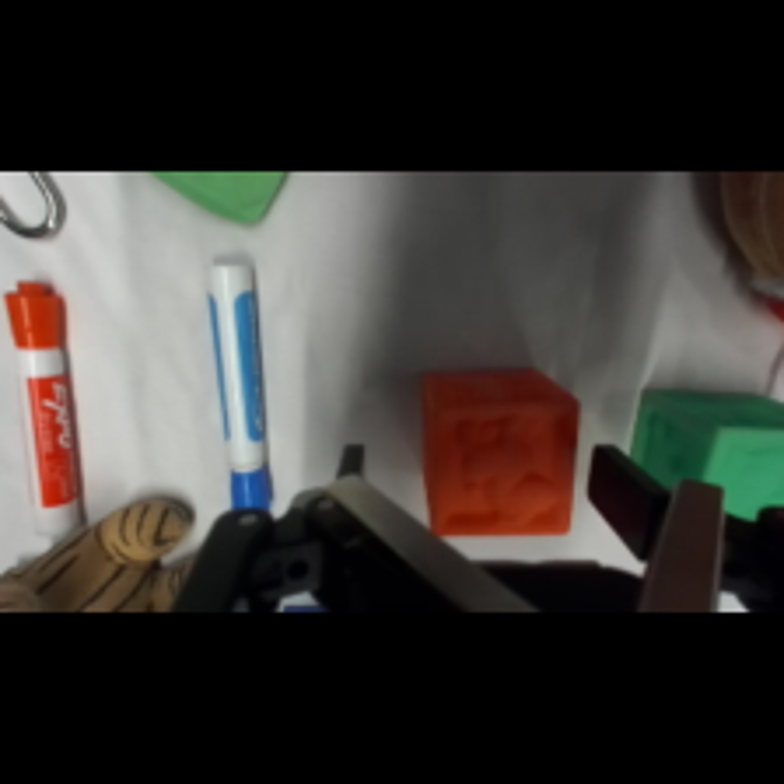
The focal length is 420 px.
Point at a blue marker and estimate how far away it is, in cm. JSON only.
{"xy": [232, 302], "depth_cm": 18.0}
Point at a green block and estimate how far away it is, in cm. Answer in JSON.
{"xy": [729, 442], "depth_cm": 16.3}
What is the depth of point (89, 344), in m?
0.20
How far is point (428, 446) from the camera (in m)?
0.18
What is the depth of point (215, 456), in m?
0.22
